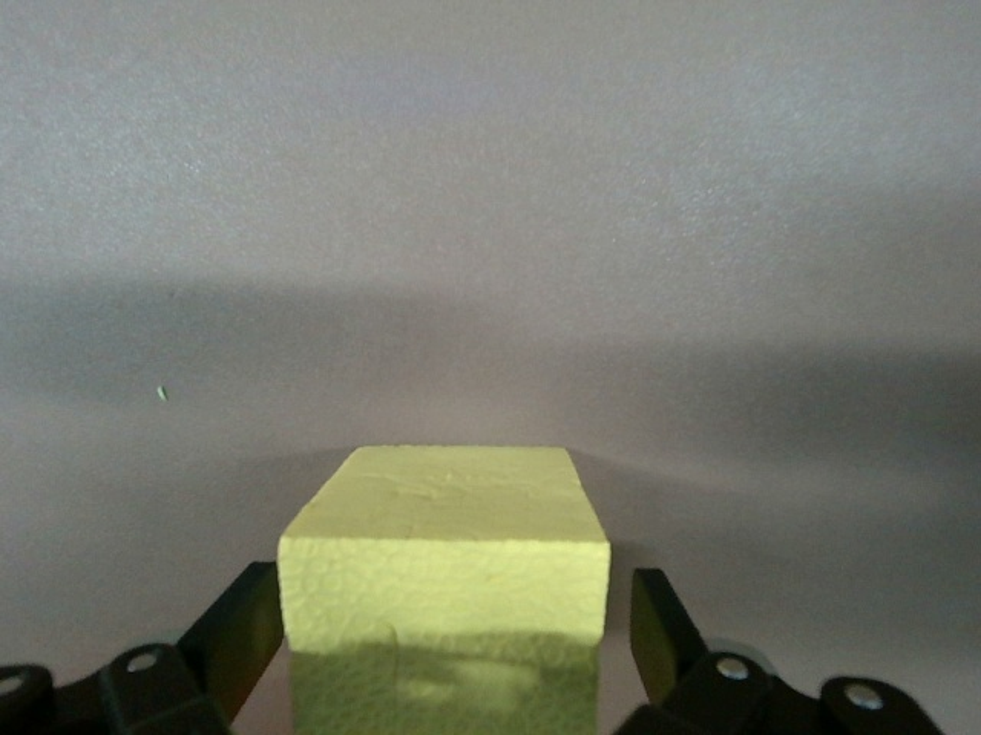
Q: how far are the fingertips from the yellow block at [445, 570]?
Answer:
around 0.063 meters
